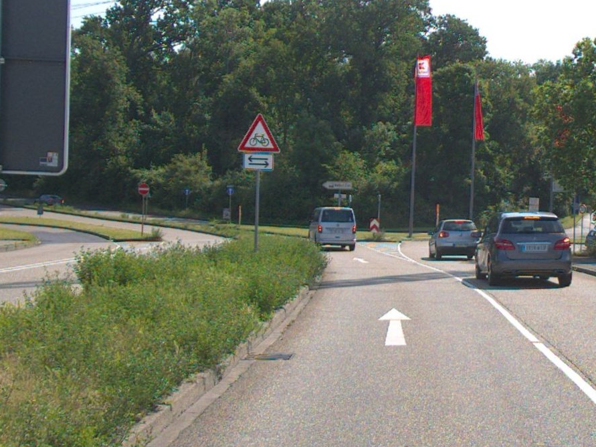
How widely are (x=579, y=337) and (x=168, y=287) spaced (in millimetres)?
5697

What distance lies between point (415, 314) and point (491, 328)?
251 centimetres

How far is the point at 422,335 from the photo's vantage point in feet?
47.5

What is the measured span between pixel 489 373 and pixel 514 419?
8.12ft

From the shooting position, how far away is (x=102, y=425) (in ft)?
23.7

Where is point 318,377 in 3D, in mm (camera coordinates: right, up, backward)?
(212, -1471, -10901)

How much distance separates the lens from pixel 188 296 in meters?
14.7

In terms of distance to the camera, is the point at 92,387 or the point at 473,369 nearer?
the point at 92,387

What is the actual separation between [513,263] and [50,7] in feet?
52.7

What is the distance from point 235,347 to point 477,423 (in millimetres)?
2453

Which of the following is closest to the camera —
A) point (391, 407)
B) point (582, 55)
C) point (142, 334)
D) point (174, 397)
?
point (174, 397)

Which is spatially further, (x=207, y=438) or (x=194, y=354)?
(x=194, y=354)

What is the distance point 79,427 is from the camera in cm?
746

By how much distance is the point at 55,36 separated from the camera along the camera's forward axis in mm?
6750

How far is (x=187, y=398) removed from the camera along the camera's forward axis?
8.96 m

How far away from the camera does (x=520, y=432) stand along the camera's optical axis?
7975 mm

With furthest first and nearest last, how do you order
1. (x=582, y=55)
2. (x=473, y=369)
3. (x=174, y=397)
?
(x=582, y=55) → (x=473, y=369) → (x=174, y=397)

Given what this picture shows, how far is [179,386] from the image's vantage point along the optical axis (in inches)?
336

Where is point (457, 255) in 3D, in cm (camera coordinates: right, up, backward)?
(590, -115, -3960)

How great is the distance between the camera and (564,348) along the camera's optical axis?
12.7 m

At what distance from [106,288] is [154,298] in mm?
927

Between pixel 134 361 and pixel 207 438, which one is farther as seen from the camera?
pixel 134 361

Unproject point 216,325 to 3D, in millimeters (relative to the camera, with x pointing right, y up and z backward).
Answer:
(-805, -970, -10998)
